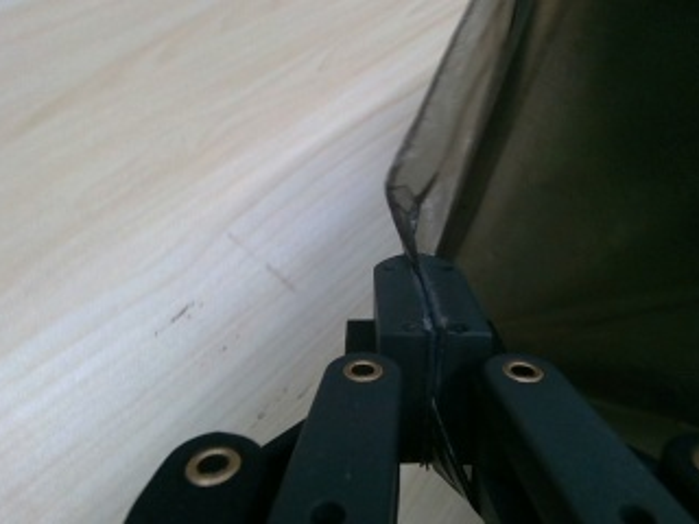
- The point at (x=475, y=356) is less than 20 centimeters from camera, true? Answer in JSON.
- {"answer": true}
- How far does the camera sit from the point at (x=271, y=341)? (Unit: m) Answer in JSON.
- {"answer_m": 0.214}
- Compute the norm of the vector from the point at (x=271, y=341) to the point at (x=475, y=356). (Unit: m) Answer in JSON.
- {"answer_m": 0.147}
